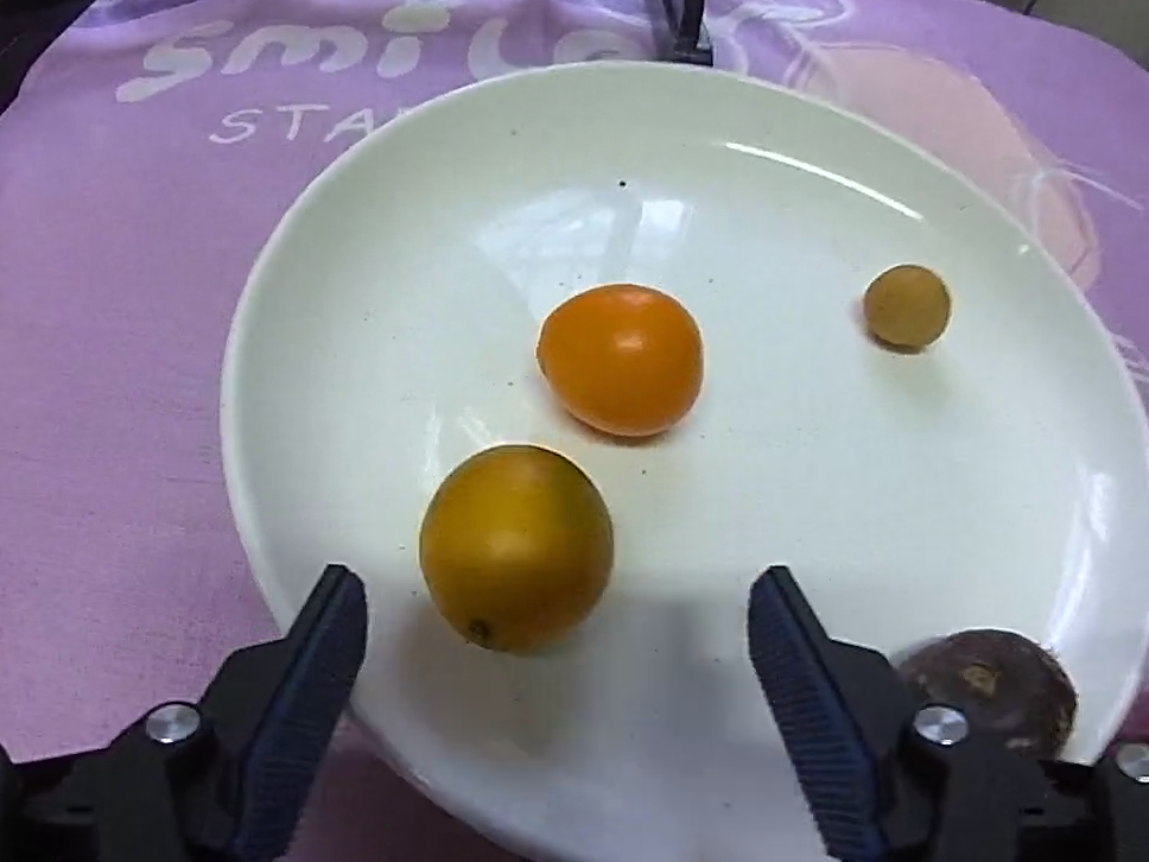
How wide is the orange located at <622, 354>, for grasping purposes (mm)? 39
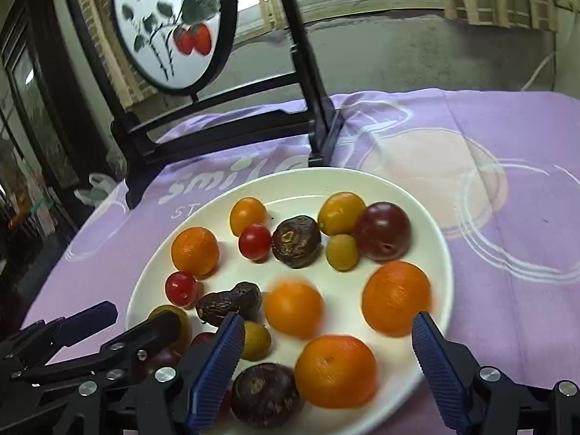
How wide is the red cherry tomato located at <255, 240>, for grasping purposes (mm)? 28
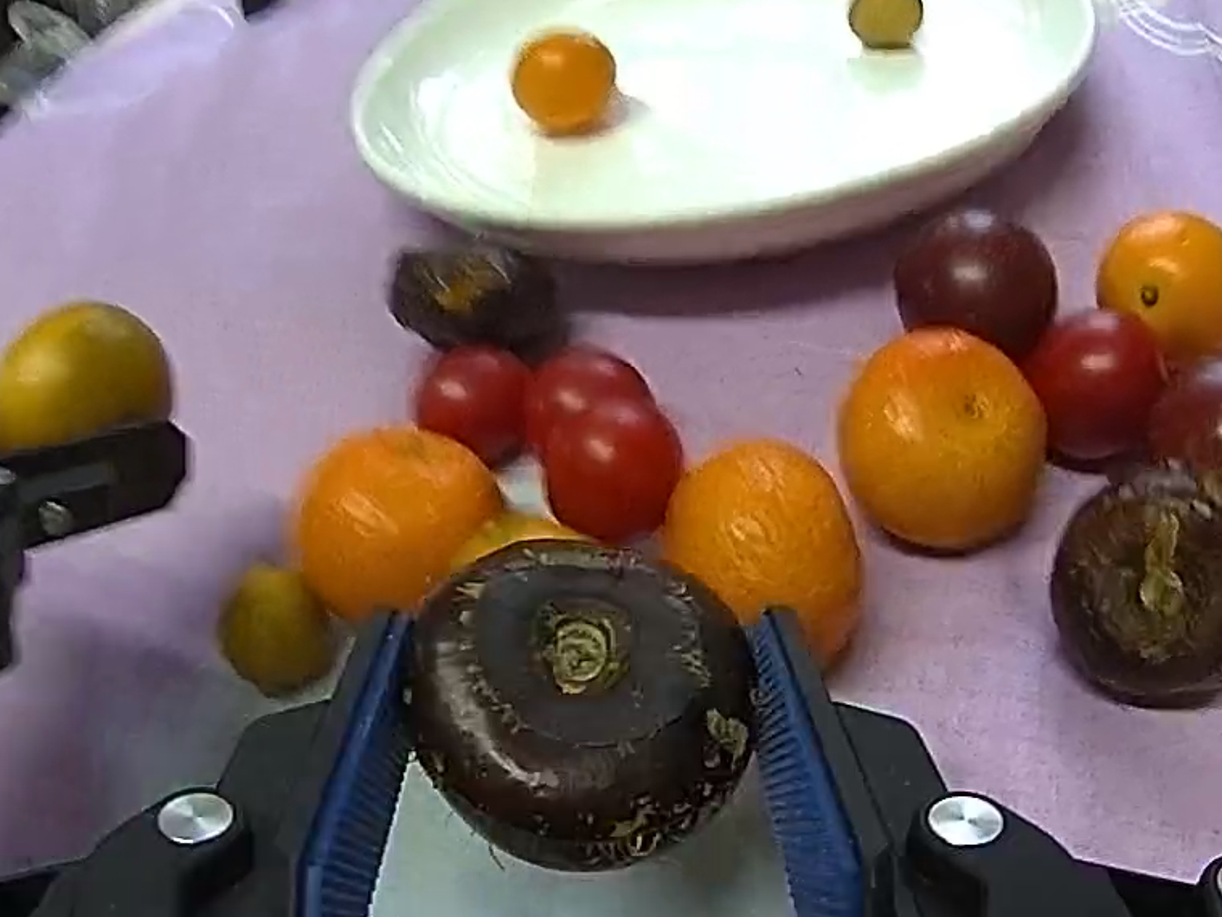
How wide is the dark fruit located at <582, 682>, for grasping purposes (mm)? 39
